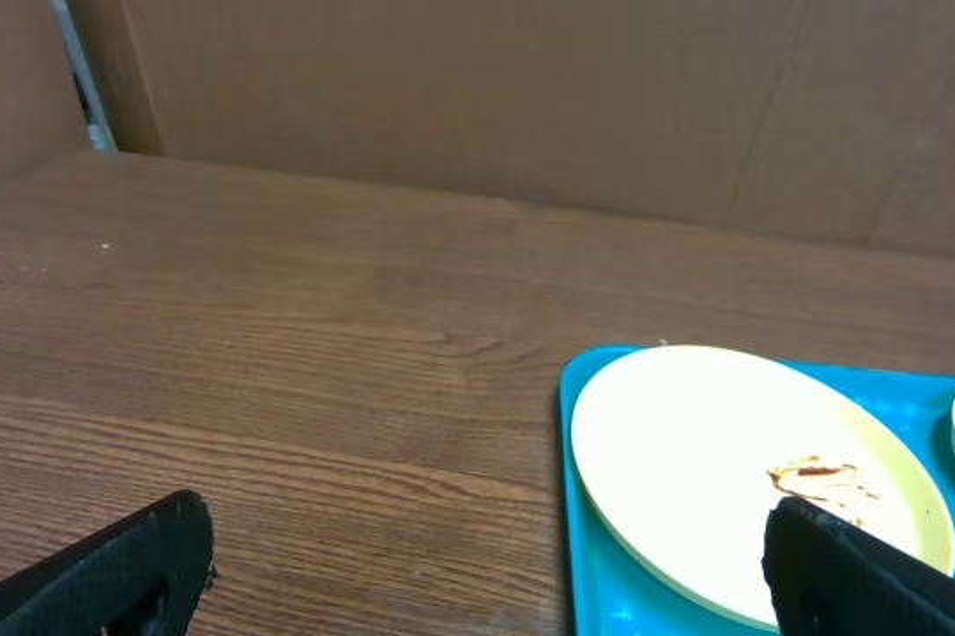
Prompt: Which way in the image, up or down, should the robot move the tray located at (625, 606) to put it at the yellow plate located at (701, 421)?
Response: up

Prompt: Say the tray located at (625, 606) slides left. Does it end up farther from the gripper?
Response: no

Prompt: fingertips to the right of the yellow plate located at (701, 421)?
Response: no

